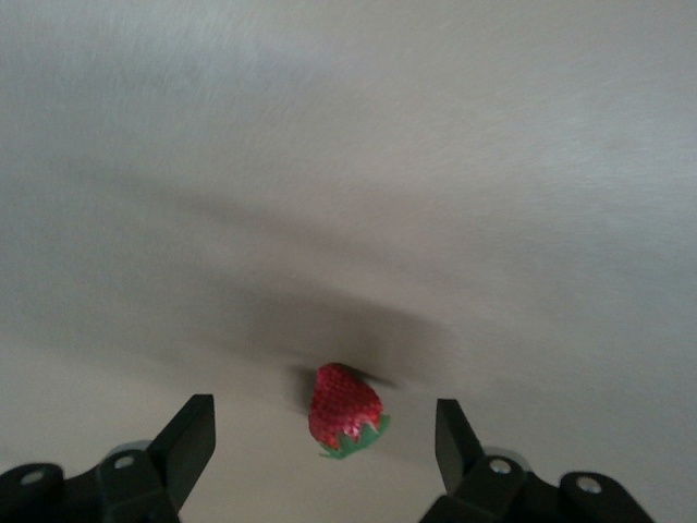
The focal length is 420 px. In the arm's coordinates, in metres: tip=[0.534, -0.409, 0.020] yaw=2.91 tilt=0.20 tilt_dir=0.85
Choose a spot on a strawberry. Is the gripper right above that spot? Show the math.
Strawberry: pixel (346, 420)
Spot straight below the gripper: (327, 417)
Gap right in the image ≈ 0.008 m
Gap up in the image ≈ 0.000 m
Image right, in the arm's axes = (cos(yaw), sin(yaw)) = (cos(2.91), sin(2.91)) = (-0.973, 0.230)
Image up, in the arm's axes = (-sin(yaw), cos(yaw)) = (-0.230, -0.973)
Move = gap right * image right + gap up * image up = 0.008 * (-0.973, 0.230) + 0.000 * (-0.230, -0.973) = (-0.008, 0.002) m
New position = tip + move = (0.534, -0.409) + (-0.008, 0.002) = (0.526, -0.407) m
Distance to move = sqrt((-0.008)^2 + 0.002^2) = 0.008 m
Lined up (within 0.02 m)? 0.008 < 0.02, so yes
